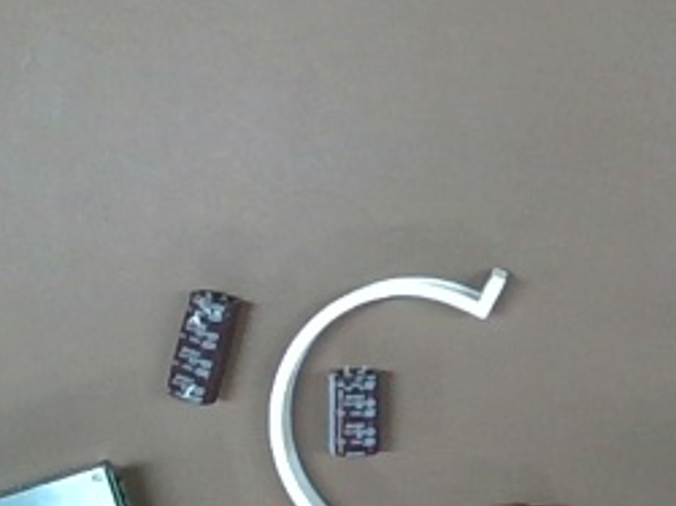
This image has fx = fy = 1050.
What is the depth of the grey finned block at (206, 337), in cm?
60.4
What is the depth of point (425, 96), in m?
0.612
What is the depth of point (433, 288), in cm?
58.8
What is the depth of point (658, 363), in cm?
60.0
